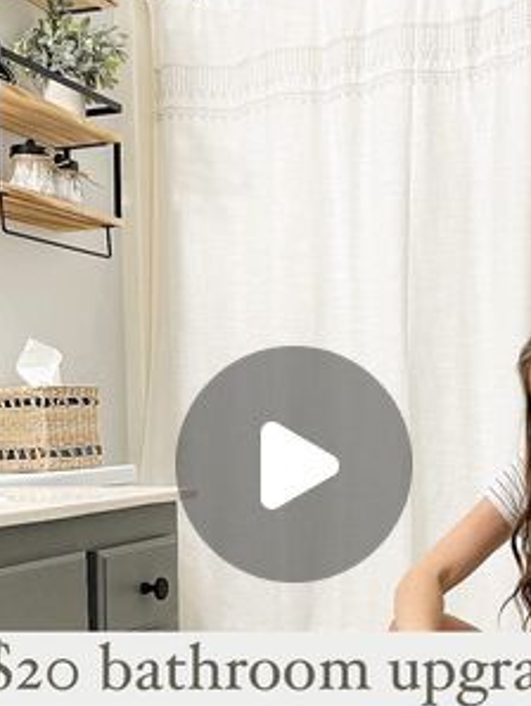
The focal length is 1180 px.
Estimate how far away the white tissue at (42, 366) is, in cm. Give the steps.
Edge pixels: (36, 339), (36, 388)
Real span ≈ 8.7 cm
Apparent span = 388 - 339 = 49 px
Distance from the camera = focal length · real span / apparent span = 1180 · 8.7 / 49 = 209.5 cm
